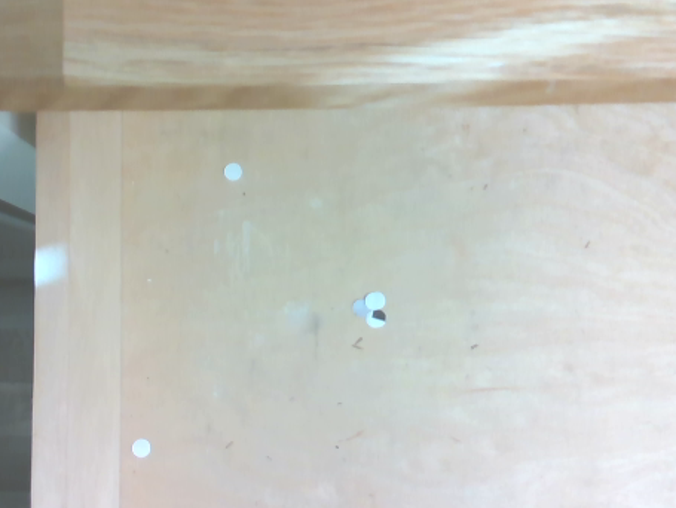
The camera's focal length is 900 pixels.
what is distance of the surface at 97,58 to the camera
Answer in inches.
That's 8.1 inches.
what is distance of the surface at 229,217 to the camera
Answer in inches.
It's 15.7 inches away.
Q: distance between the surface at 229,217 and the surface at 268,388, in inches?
roughly 3.1 inches
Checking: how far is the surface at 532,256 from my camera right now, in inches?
15.9 inches.
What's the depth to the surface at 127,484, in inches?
The camera is 15.5 inches from the surface at 127,484.
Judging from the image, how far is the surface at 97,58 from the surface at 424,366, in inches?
Approximately 9.3 inches.
